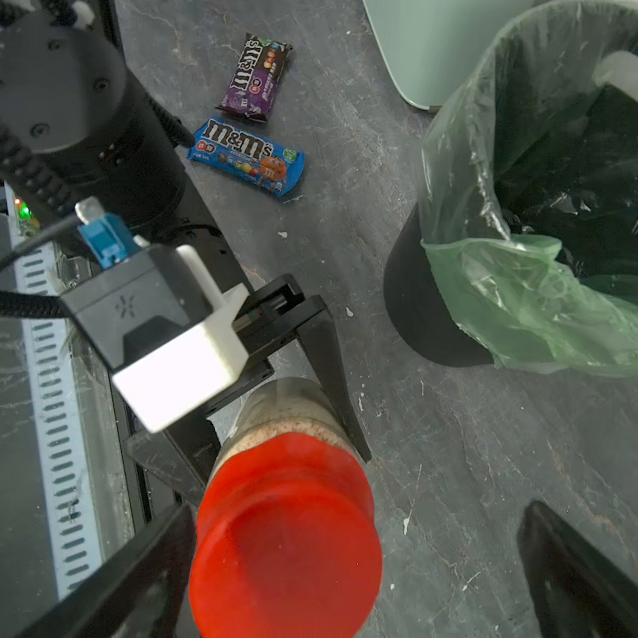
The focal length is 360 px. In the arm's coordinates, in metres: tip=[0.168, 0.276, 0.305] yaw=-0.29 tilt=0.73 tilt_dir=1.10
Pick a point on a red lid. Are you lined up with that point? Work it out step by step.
Red lid: at (286, 536)
Going straight down, the gripper lands at: (345, 498)
Offset right in the image ≈ -0.019 m
Offset up in the image ≈ -0.011 m
Image right, in the arm's axes = (cos(yaw), sin(yaw)) = (cos(-0.29), sin(-0.29)) = (0.958, -0.286)
Image up, in the arm's axes = (-sin(yaw), cos(yaw)) = (0.286, 0.958)
Move = offset right · image right + offset up · image up = -0.019 · (0.958, -0.286) + (-0.011) · (0.286, 0.958) = (-0.021, -0.005) m
Goal = tip + move = (0.168, 0.276) + (-0.021, -0.005) = (0.147, 0.271) m
Distance to move = √((-0.021)² + (-0.005)²) = 0.022 m
Lined up (within 0.02 m)? 0.022 ≥ 0.02, so no
